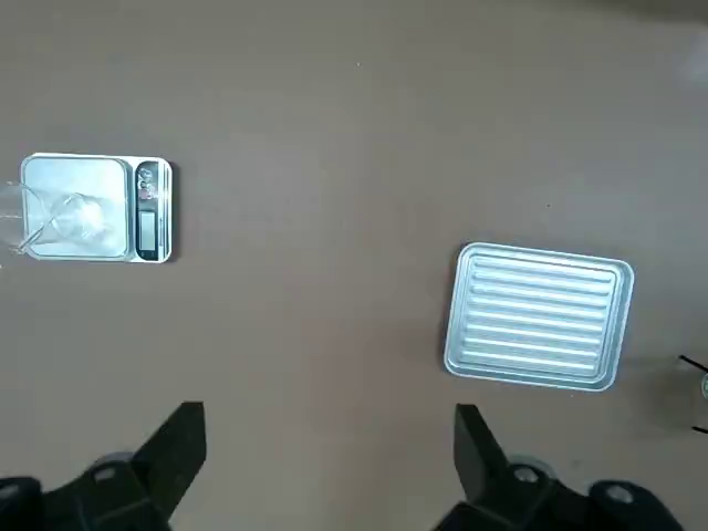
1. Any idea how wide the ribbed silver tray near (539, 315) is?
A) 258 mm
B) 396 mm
A) 258 mm
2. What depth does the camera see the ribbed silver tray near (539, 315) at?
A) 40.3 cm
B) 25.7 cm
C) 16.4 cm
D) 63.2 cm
D) 63.2 cm
